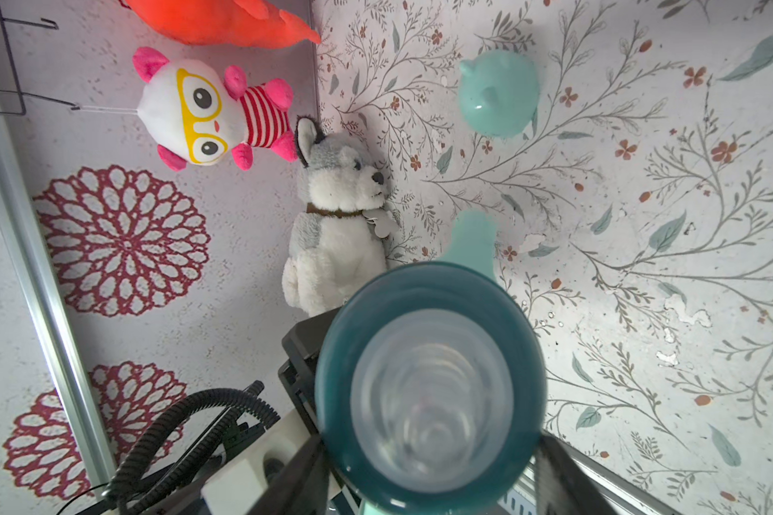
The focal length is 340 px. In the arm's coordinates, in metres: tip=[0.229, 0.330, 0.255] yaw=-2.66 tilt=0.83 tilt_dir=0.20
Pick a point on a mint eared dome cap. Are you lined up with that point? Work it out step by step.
Mint eared dome cap: at (498, 93)
Going straight down, the gripper lands at: (433, 457)
Error right in the image ≈ -0.125 m (measured in the arm's xy plane; from this camera angle, the point appears right of the landing spot)
Error up in the image ≈ 0.131 m
Image right, in the arm's axes = (cos(yaw), sin(yaw)) = (cos(-2.66), sin(-2.66)) = (-0.886, -0.463)
Image up, in the arm's axes = (-sin(yaw), cos(yaw)) = (0.463, -0.886)
Move = error right × image right + error up × image up = -0.125 × (-0.886, -0.463) + 0.131 × (0.463, -0.886) = (0.171, -0.058) m
Target = tip + move = (0.229, 0.330) + (0.171, -0.058) = (0.400, 0.272) m
Distance to move = √(0.171² + (-0.058)²) = 0.181 m
Lined up (within 0.02 m)? 0.181 ≥ 0.02, so no
